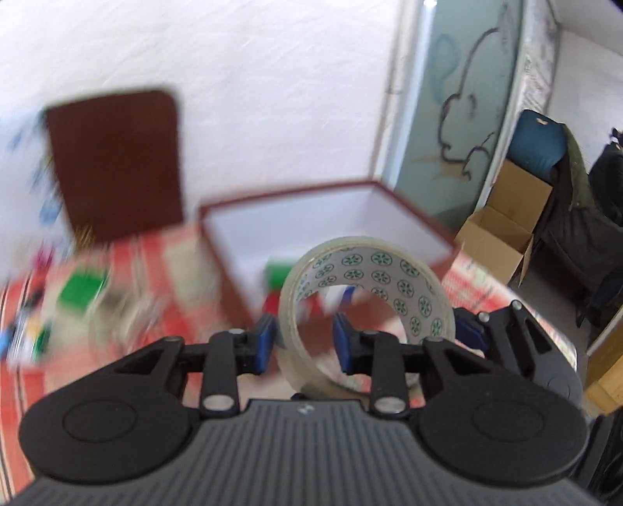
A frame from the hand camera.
- How far off is the brown lid seen at column 117, row 163 from whoever took this picture? Reply in plain English.
- Approximately 34.5 cm.
- Tell me the distance from the viewpoint to pixel column 211, row 280. Reply in plain English.
- Maybe 30.9 cm.
- I'd like the distance from the camera to pixel column 454, row 42. Reply in plain English.
- It's roughly 59.8 cm from the lens.
- distance from camera to pixel column 350, row 11? Reply in plain English.
- Pixel column 350, row 11 sits about 42.7 cm away.
